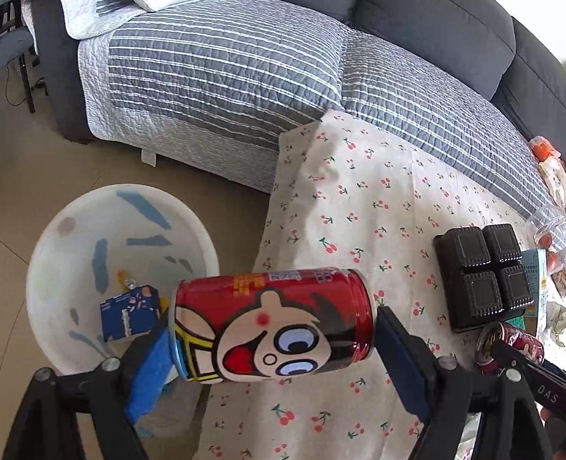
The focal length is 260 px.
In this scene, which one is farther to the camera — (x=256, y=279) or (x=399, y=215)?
(x=399, y=215)

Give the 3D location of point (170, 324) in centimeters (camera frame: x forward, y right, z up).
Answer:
(9.3, -4.4, -3.7)

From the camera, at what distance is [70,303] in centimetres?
21.2

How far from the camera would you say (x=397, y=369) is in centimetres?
7.9

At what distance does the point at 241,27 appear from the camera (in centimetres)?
35.0

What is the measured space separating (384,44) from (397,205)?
1.927ft

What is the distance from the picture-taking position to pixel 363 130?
34.2 centimetres

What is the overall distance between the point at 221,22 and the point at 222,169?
0.985ft

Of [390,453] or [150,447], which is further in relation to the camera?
[150,447]

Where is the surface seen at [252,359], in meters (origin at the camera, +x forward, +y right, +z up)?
(0.093, -0.012, -0.050)

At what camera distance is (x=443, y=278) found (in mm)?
242

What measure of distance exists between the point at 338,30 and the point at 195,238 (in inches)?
26.62

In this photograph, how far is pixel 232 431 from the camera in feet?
0.66

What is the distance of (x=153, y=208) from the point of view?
9.30 inches

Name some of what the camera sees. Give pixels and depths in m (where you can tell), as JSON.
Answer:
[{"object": "striped sofa", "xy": [225, 69], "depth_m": 0.355}, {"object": "blue biscuit box", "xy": [128, 314], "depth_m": 0.276}, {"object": "red cartoon milk can", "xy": [272, 327], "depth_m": 0.095}, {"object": "white trash bin", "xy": [47, 245]}]

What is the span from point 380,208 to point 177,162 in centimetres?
52.1

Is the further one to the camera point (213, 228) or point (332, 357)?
point (213, 228)

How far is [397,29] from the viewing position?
0.58 metres
